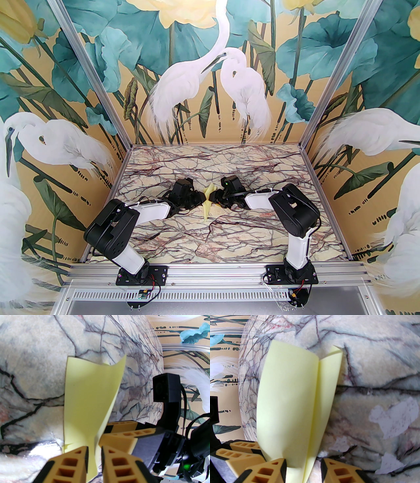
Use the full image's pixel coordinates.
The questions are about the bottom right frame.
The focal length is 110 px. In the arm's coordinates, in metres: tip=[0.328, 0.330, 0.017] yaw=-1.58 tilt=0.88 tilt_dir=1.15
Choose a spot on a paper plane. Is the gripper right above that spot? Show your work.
Paper plane: pixel (291, 397)
Going straight down, the gripper lands at: (315, 450)
Offset right in the picture ≈ -0.003 m
Offset up in the picture ≈ 0.053 m
Picture right, in the arm's axes = (cos(yaw), sin(yaw)) = (cos(-1.58), sin(-1.58)) = (-0.009, -1.000)
Picture up, in the arm's axes = (-sin(yaw), cos(yaw)) = (1.000, -0.009)
Move = offset right * picture right + offset up * picture up = -0.003 * (-0.009, -1.000) + 0.053 * (1.000, -0.009) = (0.053, 0.003) m
Target = tip + move = (0.328, 0.330) + (0.053, 0.003) = (0.381, 0.333) m
Length of the move = sqrt(0.053^2 + 0.003^2) = 0.053 m
Lined up (within 0.02 m)? 0.053 >= 0.02, so no
